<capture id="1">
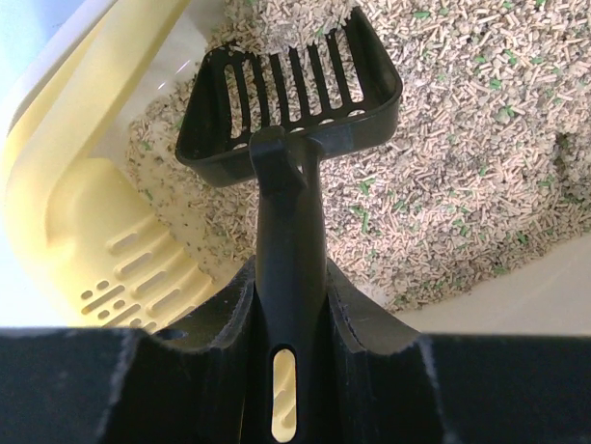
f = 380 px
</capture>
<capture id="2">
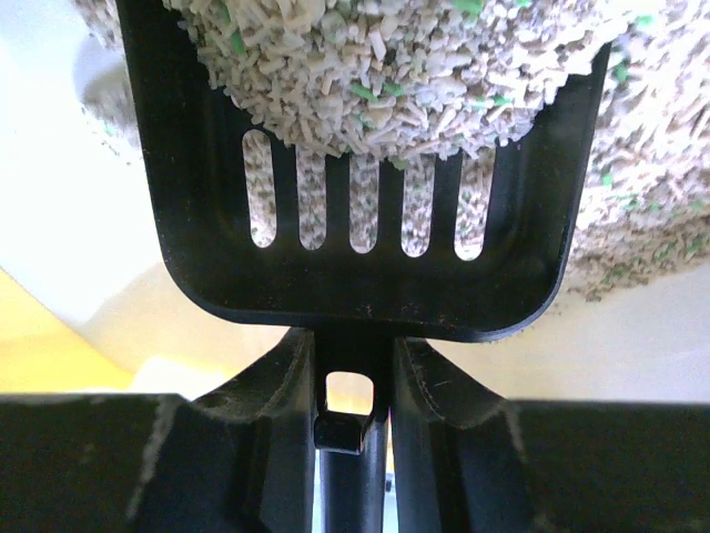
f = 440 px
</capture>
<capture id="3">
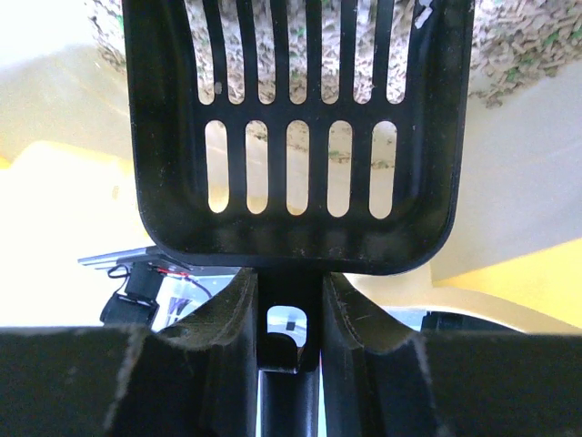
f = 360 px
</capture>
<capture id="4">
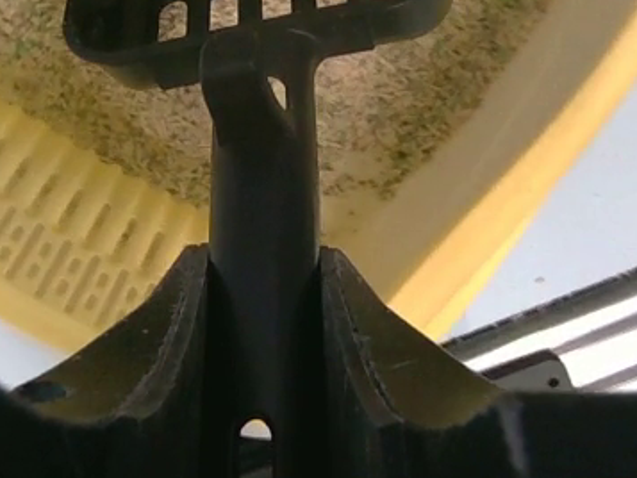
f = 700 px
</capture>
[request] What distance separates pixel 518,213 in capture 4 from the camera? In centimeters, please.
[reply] 24.8 cm
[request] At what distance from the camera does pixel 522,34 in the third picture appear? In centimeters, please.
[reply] 14.3 cm
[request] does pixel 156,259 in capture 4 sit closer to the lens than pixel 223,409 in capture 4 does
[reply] no
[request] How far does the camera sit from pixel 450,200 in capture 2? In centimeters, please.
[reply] 12.5 cm
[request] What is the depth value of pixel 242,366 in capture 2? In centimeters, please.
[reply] 22.6 cm
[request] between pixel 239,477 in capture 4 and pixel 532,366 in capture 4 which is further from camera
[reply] pixel 532,366 in capture 4
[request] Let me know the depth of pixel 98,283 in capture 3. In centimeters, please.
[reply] 89.5 cm
